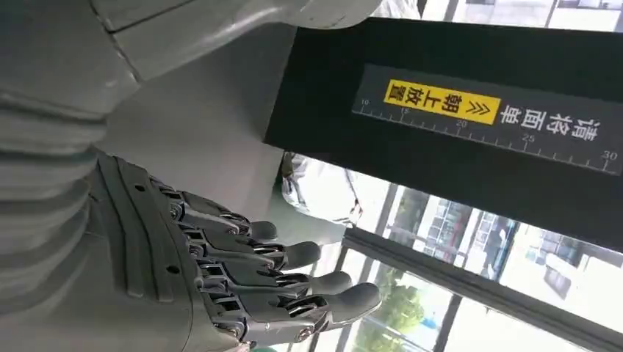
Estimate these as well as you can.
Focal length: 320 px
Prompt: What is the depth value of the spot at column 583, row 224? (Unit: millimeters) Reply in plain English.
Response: The spot at column 583, row 224 has a depth from the camera of 217 millimeters.

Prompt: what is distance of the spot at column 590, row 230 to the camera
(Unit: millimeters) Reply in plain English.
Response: The spot at column 590, row 230 appears at a camera distance of 216 millimeters.

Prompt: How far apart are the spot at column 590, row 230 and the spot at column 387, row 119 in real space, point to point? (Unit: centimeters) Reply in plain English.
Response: The actual distance between the spot at column 590, row 230 and the spot at column 387, row 119 is close to 16.6 centimeters.

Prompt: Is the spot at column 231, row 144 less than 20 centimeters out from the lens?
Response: no

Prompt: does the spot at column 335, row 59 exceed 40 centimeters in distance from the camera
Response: no

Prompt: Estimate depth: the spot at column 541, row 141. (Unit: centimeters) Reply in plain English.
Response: In this image, the depth of the spot at column 541, row 141 is roughly 22.8 centimeters.

